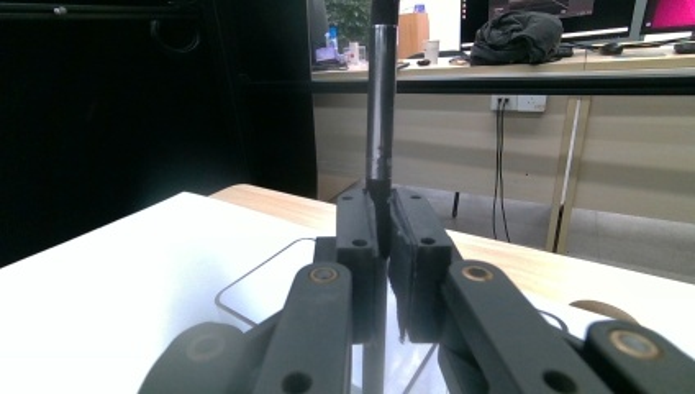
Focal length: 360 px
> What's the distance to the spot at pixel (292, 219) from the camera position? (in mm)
474 millimeters.
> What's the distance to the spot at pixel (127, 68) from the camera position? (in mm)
1178 millimeters.
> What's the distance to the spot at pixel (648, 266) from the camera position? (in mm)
1280 millimeters.
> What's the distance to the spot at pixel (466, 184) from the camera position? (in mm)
1444 millimeters.
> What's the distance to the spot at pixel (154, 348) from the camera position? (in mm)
264 millimeters.
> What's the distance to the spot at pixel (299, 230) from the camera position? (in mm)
405 millimeters.
